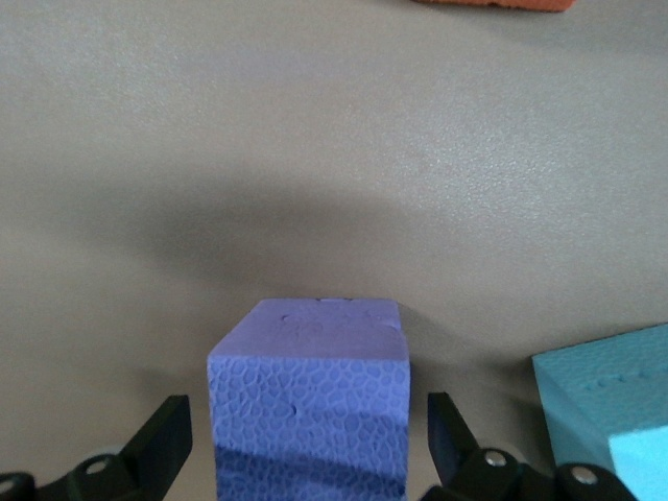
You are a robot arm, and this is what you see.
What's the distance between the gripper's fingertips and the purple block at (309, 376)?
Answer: 5.9 centimetres.
